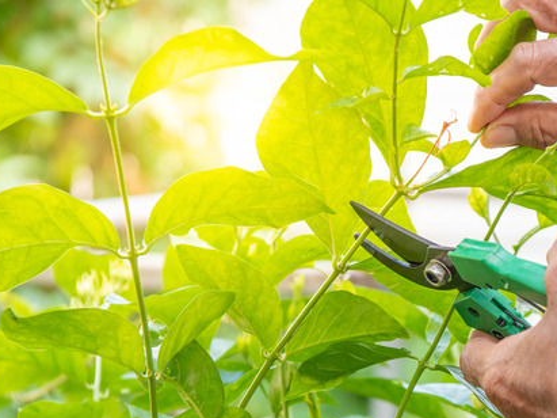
What would the metal shear blade at (412, 251) measure tip to tip? No need to be exact.
7 cm

how wide is the metal shear blade at (412, 251), more than 4 cm? True or false?
false

